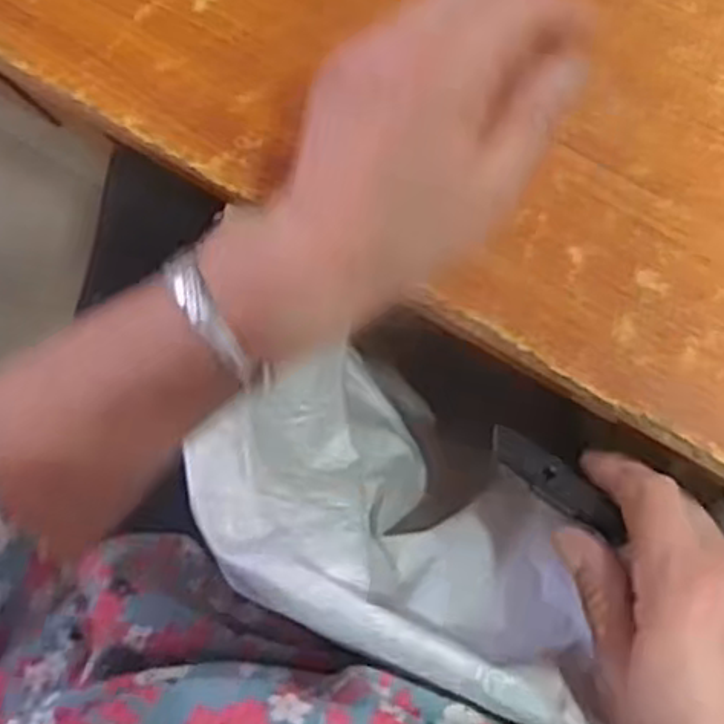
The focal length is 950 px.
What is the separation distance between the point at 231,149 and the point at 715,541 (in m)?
0.25

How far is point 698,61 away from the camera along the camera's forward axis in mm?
389

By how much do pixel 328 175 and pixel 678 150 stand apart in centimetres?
17.1

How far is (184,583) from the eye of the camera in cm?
46.1

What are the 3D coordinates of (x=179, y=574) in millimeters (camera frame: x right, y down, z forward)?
(-78, 89, 461)

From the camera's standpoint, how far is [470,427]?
0.93m

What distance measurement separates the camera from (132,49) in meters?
0.41

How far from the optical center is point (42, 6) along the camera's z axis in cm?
42.3

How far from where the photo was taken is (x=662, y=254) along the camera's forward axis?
0.38 m

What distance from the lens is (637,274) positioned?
381 mm

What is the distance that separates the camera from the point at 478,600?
44.2 cm

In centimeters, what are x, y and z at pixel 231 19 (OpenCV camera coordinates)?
(-5.8, -15.4, 41.1)

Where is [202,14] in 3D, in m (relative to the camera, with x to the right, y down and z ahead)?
(-0.071, -0.157, 0.413)

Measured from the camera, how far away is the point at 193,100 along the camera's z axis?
0.41m
